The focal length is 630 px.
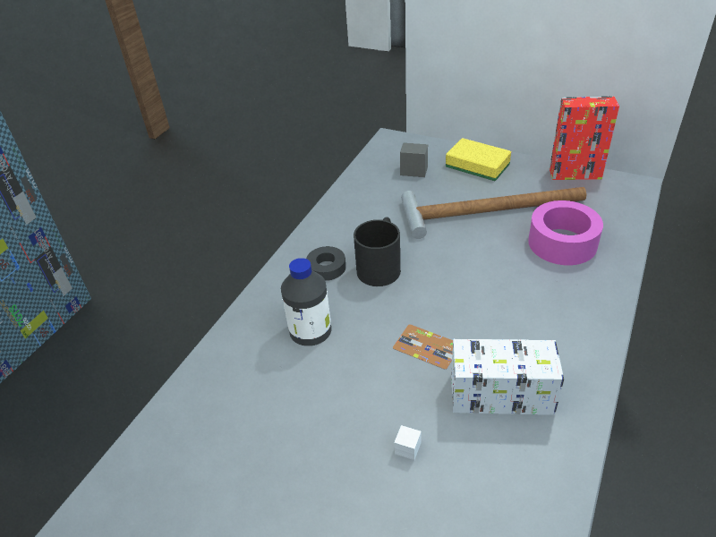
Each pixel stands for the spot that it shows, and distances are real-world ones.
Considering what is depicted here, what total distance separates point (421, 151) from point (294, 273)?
1.536 ft

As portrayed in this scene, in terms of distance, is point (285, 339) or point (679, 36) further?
point (679, 36)

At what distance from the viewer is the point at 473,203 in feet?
3.678

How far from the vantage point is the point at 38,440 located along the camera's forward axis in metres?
1.723

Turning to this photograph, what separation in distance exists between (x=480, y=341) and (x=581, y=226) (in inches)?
14.62

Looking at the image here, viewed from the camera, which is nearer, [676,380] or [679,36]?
[679,36]

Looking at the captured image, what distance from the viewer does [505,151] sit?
48.42 inches

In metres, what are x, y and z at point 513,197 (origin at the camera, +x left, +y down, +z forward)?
(-0.279, -0.128, 1.126)

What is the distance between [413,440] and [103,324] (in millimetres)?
1559

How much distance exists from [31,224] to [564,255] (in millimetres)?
1539

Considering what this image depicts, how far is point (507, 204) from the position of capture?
1123mm

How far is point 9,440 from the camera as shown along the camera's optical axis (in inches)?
68.08

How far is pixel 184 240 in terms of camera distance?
234.6 centimetres

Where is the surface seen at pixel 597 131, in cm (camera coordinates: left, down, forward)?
(-43.0, -24.7, 112.6)

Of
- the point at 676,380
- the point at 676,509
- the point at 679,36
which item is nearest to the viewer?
the point at 679,36

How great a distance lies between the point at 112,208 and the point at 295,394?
1943 millimetres

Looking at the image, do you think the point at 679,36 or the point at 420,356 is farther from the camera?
the point at 679,36

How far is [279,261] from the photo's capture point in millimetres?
1072

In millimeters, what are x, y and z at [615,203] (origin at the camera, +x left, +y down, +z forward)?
(-467, -118, 1136)

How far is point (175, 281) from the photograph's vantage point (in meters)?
2.177

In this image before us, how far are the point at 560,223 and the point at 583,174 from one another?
16.5 cm

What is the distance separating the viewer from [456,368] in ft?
2.574

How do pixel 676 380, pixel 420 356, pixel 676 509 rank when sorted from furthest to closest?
1. pixel 676 380
2. pixel 676 509
3. pixel 420 356
